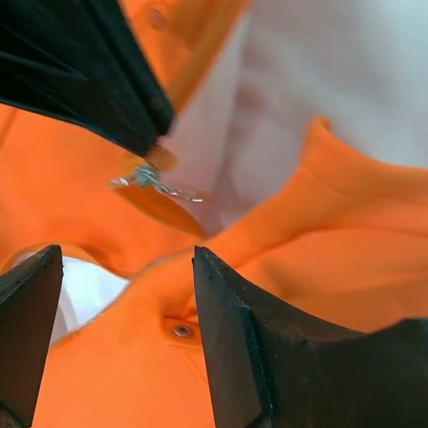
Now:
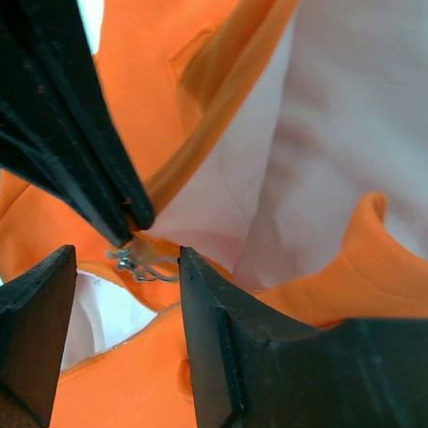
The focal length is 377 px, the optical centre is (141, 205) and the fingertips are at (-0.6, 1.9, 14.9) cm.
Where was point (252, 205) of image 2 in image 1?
[218, 156]
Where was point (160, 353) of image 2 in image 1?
[137, 316]
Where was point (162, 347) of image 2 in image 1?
[138, 310]
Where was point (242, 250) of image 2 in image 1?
[204, 205]
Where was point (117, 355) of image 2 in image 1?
[92, 329]
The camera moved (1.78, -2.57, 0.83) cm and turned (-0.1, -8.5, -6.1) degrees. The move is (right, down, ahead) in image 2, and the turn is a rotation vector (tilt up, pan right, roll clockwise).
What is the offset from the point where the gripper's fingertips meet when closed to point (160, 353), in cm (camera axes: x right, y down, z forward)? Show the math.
In image 1: (137, 316)
Lens distortion: small
Without the rotation = (137, 316) rotated by (0.1, 8.5, 6.1) degrees = (181, 318)
Shift in y = 318 − 353 = -35 px
Pixels from centre = 318 − 205 = 113 px
Depth = (focal length × move down − pixels from centre × move ahead) ÷ shift = (377 × (-2.57) − 113 × 0.83) ÷ (-35) = (-968.89 − 93.79) ÷ (-35) = -1062.68 ÷ (-35) = 30.4 cm
Right of the camera = (x − centre x) × depth ÷ focal length = (160 − 141) × 30.4 ÷ 377 = 1.5 cm
Down from the camera = (y − centre y) × depth ÷ focal length = (353 − 205) × 30.4 ÷ 377 = 11.9 cm
Offset = (right, down, depth) − fingertips = (1.5, 11.9, 30.4) − (-0.6, 1.9, 14.9) = (2.1, 10.0, 15.5) cm
Is that point where the fingertips would close? no
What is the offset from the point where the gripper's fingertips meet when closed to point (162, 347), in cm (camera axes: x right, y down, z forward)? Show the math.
In image 1: (138, 310)
Lens distortion: small
Without the rotation = (138, 310) rotated by (0.1, 8.5, 6.1) degrees = (183, 312)
Shift in y = 312 − 347 = -35 px
Pixels from centre = 312 − 205 = 107 px
Depth = (focal length × move down − pixels from centre × move ahead) ÷ shift = (377 × (-2.57) − 107 × 0.83) ÷ (-35) = (-968.89 − 88.81) ÷ (-35) = -1057.7 ÷ (-35) = 30.2 cm
Right of the camera = (x − centre x) × depth ÷ focal length = (162 − 141) × 30.2 ÷ 377 = 1.7 cm
Down from the camera = (y − centre y) × depth ÷ focal length = (347 − 205) × 30.2 ÷ 377 = 11.4 cm
Offset = (right, down, depth) − fingertips = (1.7, 11.4, 30.2) − (-0.6, 1.9, 14.9) = (2.3, 9.5, 15.3) cm
Is that point where the fingertips would close? no
